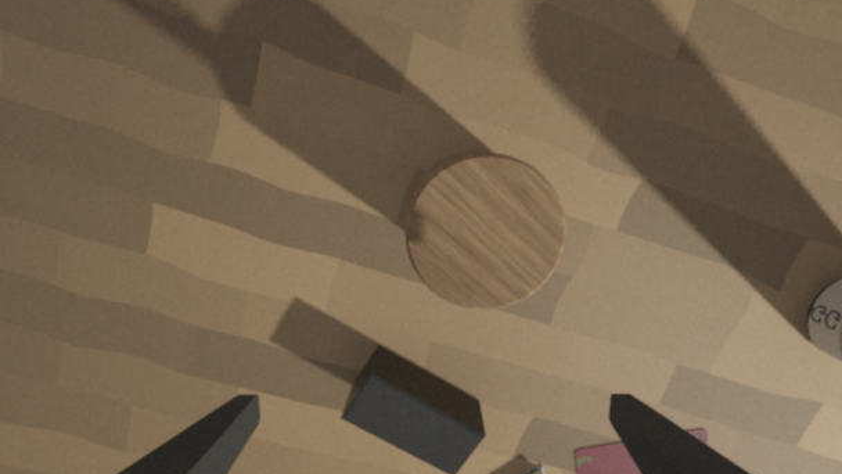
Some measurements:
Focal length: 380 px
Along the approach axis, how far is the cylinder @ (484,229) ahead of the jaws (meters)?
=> 0.04 m
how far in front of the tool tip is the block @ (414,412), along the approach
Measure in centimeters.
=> 7 cm
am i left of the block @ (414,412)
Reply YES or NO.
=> NO
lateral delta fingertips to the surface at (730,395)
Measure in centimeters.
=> right 19 cm
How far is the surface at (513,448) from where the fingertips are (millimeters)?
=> 160 mm
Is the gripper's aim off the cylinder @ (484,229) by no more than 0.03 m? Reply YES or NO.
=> NO
